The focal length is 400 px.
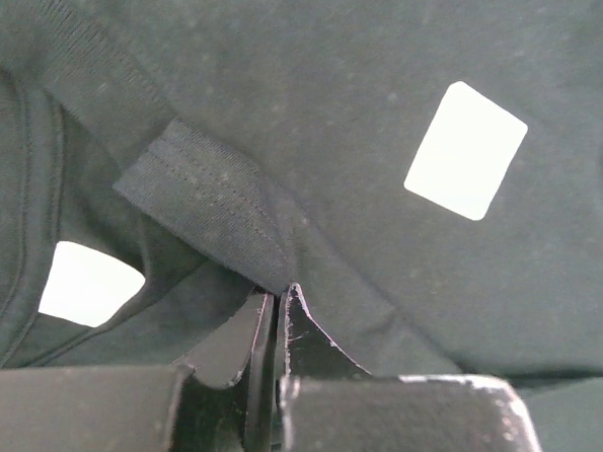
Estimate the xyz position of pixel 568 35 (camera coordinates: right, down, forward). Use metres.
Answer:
(0.122, -0.087, 0.178)

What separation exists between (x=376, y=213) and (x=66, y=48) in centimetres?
12.6

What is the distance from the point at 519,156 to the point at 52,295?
0.681 ft

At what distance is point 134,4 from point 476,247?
17.8 cm

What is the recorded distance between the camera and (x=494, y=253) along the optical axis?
20.3cm

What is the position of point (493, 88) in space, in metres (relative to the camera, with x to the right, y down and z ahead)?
(0.085, -0.061, 0.173)

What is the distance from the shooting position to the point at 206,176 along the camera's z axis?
0.133m

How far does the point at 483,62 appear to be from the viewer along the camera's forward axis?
0.167m

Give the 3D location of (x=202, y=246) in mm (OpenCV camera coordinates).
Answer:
(-35, 7, 138)

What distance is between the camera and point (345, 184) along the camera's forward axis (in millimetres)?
163

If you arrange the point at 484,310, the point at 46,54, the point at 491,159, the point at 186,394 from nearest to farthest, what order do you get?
the point at 186,394, the point at 46,54, the point at 491,159, the point at 484,310

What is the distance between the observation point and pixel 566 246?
221 millimetres

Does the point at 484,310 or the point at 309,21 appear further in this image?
the point at 484,310

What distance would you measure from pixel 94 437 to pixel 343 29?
14.7 centimetres

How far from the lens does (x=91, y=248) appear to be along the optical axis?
136mm

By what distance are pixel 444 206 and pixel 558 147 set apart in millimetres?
71

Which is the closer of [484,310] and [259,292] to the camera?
[259,292]

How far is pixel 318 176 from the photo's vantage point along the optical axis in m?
0.158

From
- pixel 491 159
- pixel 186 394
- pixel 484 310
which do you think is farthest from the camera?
pixel 484 310

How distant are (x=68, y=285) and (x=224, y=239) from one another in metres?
0.057

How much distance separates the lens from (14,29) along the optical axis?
10.8 cm

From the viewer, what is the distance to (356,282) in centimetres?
17.7
